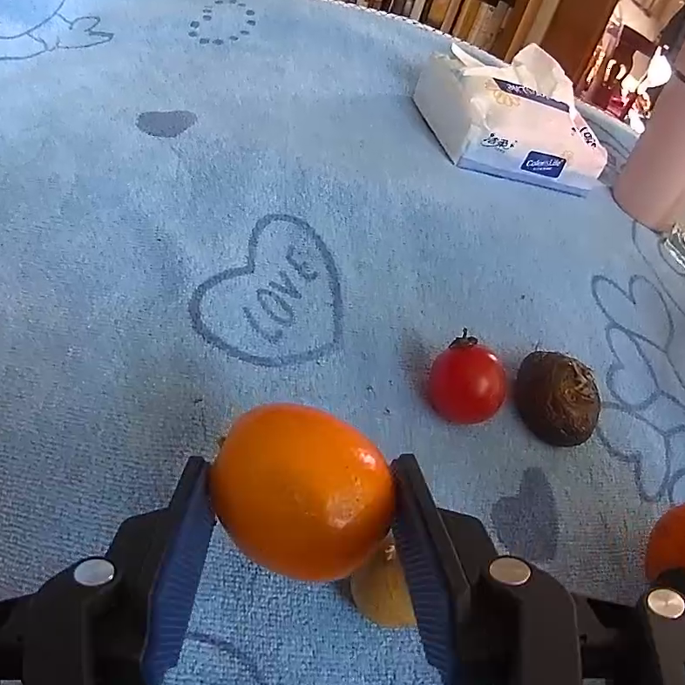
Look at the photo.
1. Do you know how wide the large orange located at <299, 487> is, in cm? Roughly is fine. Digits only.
4
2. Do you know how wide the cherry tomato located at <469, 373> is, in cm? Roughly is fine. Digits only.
3
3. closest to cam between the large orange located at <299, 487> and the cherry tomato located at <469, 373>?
large orange
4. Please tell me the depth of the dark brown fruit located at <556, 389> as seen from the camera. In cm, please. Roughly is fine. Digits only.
19
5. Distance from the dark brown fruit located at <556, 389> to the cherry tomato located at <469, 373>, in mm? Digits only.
41
